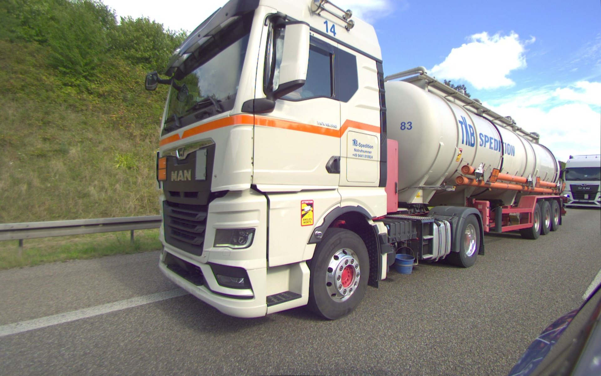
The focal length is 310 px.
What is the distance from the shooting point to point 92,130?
46.2 feet

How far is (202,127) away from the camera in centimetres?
337

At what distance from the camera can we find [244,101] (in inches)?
111

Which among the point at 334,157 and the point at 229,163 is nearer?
the point at 229,163

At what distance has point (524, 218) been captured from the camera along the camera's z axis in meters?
8.79

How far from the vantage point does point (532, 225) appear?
27.8 ft

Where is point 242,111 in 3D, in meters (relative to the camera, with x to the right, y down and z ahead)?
(-0.49, -0.64, 2.85)

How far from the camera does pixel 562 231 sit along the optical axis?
10.2 m

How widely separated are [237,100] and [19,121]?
1418cm

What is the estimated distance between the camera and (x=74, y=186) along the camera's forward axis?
10.7m

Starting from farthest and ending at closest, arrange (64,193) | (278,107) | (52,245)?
(64,193)
(52,245)
(278,107)

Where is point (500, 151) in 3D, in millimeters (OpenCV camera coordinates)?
(4855, -751, 7381)

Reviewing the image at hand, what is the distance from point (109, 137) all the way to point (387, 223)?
14162mm

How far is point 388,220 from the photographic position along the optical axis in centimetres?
473

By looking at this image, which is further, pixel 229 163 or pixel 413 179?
pixel 413 179

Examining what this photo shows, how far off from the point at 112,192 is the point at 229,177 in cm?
1018

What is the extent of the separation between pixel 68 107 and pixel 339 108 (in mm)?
16418

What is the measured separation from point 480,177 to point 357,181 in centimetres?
374

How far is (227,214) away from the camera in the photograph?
2990 mm

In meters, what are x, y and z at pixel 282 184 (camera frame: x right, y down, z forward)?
(-0.14, 0.00, 2.95)

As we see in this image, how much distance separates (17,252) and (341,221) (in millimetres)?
8051

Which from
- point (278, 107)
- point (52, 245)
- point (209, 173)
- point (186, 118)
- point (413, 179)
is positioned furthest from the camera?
point (52, 245)

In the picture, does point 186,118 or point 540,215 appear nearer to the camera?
point 186,118
